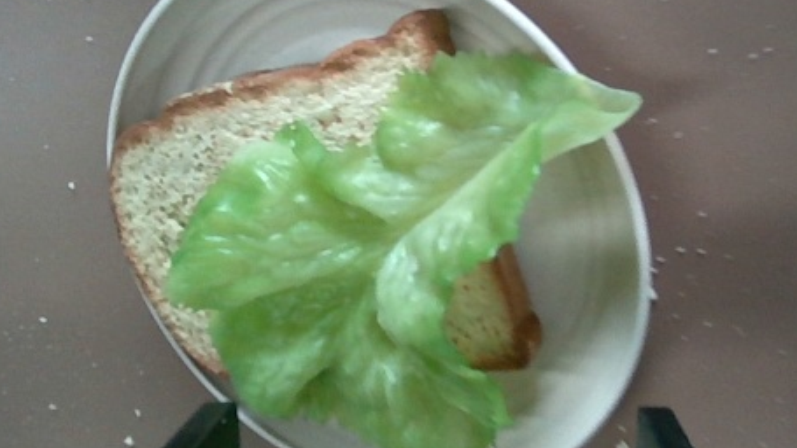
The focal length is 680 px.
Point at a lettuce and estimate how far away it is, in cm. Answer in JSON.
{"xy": [323, 256], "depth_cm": 18.6}
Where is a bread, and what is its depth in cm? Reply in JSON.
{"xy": [167, 160], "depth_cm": 23.0}
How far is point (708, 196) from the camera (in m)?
0.204
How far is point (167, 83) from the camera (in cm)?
23.6
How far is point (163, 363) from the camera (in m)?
0.316
